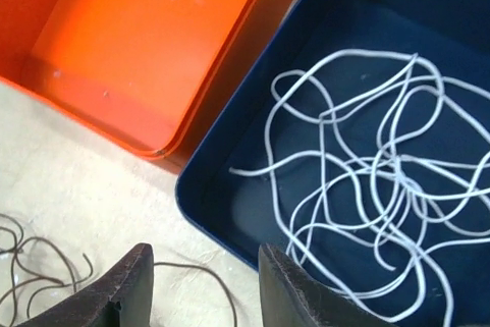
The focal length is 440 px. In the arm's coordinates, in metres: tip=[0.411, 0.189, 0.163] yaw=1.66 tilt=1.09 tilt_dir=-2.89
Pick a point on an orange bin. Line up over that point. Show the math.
Orange bin: at (127, 36)
Going straight down, the gripper lands at: (274, 266)
Offset right in the image ≈ -0.109 m
Offset up in the image ≈ 0.177 m
Image right, in the arm's axes = (cos(yaw), sin(yaw)) = (cos(1.66), sin(1.66)) = (-0.089, 0.996)
Image up, in the arm's axes = (-sin(yaw), cos(yaw)) = (-0.996, -0.089)
Move = offset right * image right + offset up * image up = -0.109 * (-0.089, 0.996) + 0.177 * (-0.996, -0.089) = (-0.167, -0.124) m
Target = tip + move = (0.411, 0.189) + (-0.167, -0.124) = (0.244, 0.065) m
Distance to move = sqrt((-0.167)^2 + (-0.124)^2) = 0.208 m
Lined up before moving (within 0.02 m)? 0.208 >= 0.02, so no
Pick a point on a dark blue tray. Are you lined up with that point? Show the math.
Dark blue tray: at (380, 4)
Going straight down, the gripper lands at: (274, 266)
Offset right in the image ≈ 0.075 m
Offset up in the image ≈ 0.167 m
Image right, in the arm's axes = (cos(yaw), sin(yaw)) = (cos(1.66), sin(1.66)) = (-0.089, 0.996)
Image up, in the arm's axes = (-sin(yaw), cos(yaw)) = (-0.996, -0.089)
Move = offset right * image right + offset up * image up = 0.075 * (-0.089, 0.996) + 0.167 * (-0.996, -0.089) = (-0.173, 0.060) m
Target = tip + move = (0.411, 0.189) + (-0.173, 0.060) = (0.238, 0.249) m
Distance to move = sqrt((-0.173)^2 + 0.060^2) = 0.183 m
Lined up (within 0.02 m)? 0.183 >= 0.02, so no
